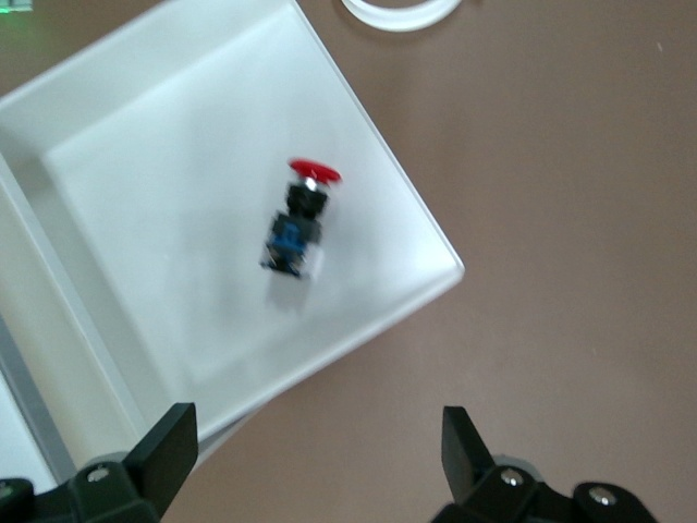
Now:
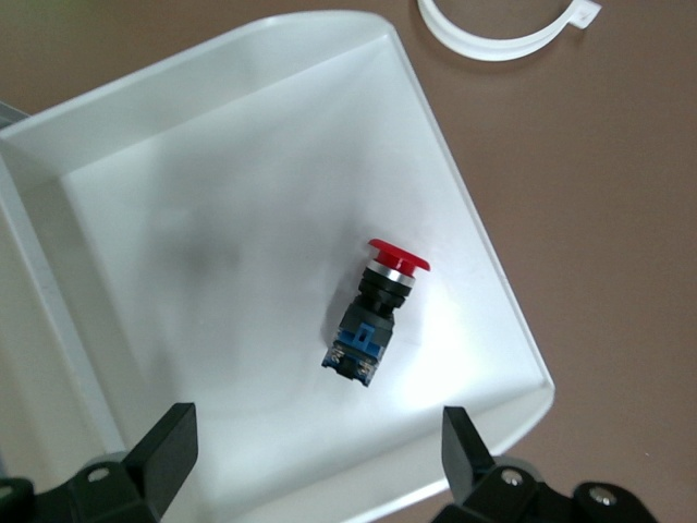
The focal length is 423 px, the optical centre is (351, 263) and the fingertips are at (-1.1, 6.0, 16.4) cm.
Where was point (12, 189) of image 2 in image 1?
[5, 165]
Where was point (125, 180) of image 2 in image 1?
[95, 149]
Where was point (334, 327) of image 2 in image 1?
[269, 235]
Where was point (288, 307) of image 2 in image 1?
[235, 232]
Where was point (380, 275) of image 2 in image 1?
[299, 187]
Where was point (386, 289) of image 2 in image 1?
[305, 196]
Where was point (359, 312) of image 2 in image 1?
[286, 217]
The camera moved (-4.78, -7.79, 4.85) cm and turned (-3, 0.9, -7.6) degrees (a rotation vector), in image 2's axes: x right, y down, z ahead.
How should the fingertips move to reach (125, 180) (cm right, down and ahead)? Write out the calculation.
In image 1: (95, 149)
Lens distortion: small
Corrected for the turn = (95, 149) rotated by (3, -0.9, 7.6) degrees = (101, 89)
Shift in y = 89 − 180 = -91 px
Pixels from centre = 89 − 263 = -174 px
Depth = (focal length × move down − pixels from centre × move ahead) ÷ shift = (423 × (-7.79) − (-174) × 4.85) ÷ (-91) = (-3295.17 − (-843.9)) ÷ (-91) = -2451.27 ÷ (-91) = 26.9 cm
Right of the camera = (x − centre x) × depth ÷ focal length = (125 − 351) × 26.9 ÷ 423 = -14.4 cm
Down from the camera = (y − centre y) × depth ÷ focal length = (180 − 263) × 26.9 ÷ 423 = -5.3 cm
From the fingertips = (right, down, depth) − fingertips = (-14.4, -5.3, 26.9) − (-1.1, 6.0, 16.4) = (-13.3, -11.3, 10.5) cm
Is that point where the fingertips would close? no
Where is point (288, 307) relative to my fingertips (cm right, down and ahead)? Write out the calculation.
In image 1: (235, 232)
Lens distortion: small
Corrected for the turn = (235, 232) rotated by (3, -0.9, 7.6) degrees = (234, 194)
Shift in y = 194 − 307 = -113 px
Pixels from centre = 194 − 263 = -69 px
Depth = (focal length × move down − pixels from centre × move ahead) ÷ shift = (423 × (-7.79) − (-69) × 4.85) ÷ (-113) = (-3295.17 − (-334.65)) ÷ (-113) = -2960.52 ÷ (-113) = 26.2 cm
Right of the camera = (x − centre x) × depth ÷ focal length = (288 − 351) × 26.2 ÷ 423 = -3.9 cm
Down from the camera = (y − centre y) × depth ÷ focal length = (307 − 263) × 26.2 ÷ 423 = 2.7 cm
From the fingertips = (right, down, depth) − fingertips = (-3.9, 2.7, 26.2) − (-1.1, 6.0, 16.4) = (-2.8, -3.3, 9.8) cm
Is that point where the fingertips would close? no
